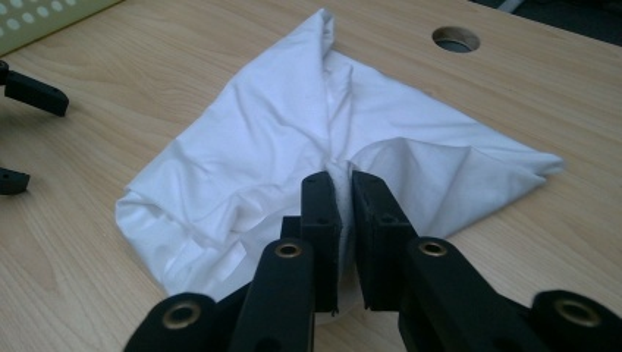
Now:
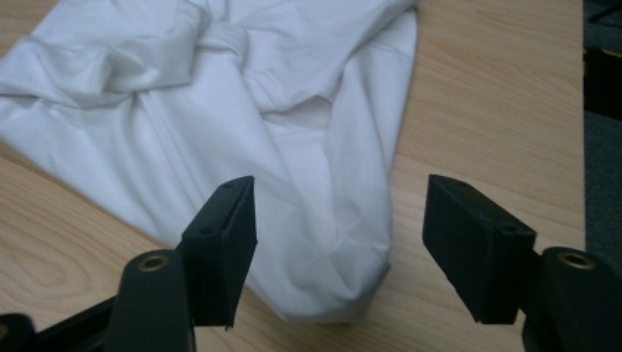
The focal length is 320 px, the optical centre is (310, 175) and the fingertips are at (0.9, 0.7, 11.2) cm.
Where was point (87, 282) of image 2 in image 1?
out of view
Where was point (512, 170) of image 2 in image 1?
out of view
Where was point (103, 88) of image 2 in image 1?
[228, 233]
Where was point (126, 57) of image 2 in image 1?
[251, 207]
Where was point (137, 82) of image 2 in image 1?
[253, 224]
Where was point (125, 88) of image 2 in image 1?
[243, 229]
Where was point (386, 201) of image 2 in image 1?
out of view
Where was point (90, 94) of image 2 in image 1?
[215, 239]
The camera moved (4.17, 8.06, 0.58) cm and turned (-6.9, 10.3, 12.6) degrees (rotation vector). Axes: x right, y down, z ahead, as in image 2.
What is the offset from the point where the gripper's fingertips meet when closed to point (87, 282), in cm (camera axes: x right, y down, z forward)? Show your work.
Same point in image 1: out of view, so can't triangulate
Estimated depth ≈ 14.9 cm
Right of the camera = (x - centre x) * depth / focal length = (87 - 310) * 14.9 / 320 = -10.4 cm
Down from the camera = (y - centre y) * depth / focal length = (282 - 175) * 14.9 / 320 = 5.0 cm
From the fingertips = (right, down, depth) - fingertips = (-10.4, 5.0, 14.9) - (0.9, 0.7, 11.2) = (-11.3, 4.3, 3.7) cm
Between the fingers? no
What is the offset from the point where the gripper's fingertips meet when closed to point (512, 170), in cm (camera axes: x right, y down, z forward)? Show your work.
Same point in image 1: out of view, so can't triangulate
Estimated depth ≈ 18.5 cm
Right of the camera = (x - centre x) * depth / focal length = (512 - 310) * 18.5 / 320 = 11.7 cm
Down from the camera = (y - centre y) * depth / focal length = (170 - 175) * 18.5 / 320 = -0.3 cm
From the fingertips = (right, down, depth) - fingertips = (11.7, -0.3, 18.5) - (0.9, 0.7, 11.2) = (10.8, -1.0, 7.3) cm
Between the fingers? no
